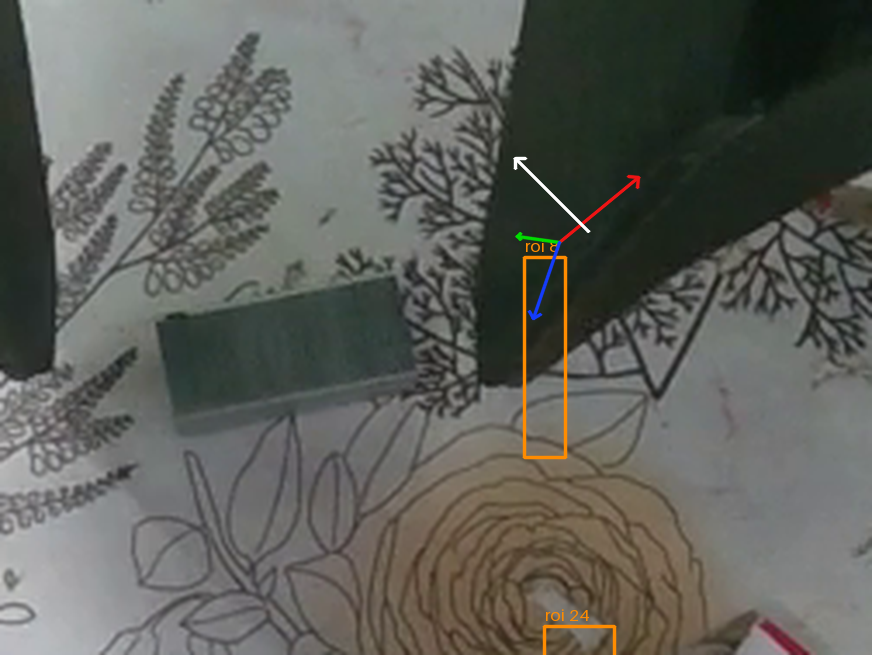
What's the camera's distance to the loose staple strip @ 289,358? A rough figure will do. Depth: 6 inches.
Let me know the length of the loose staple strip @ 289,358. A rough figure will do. Roughly 1 inch at its longest.
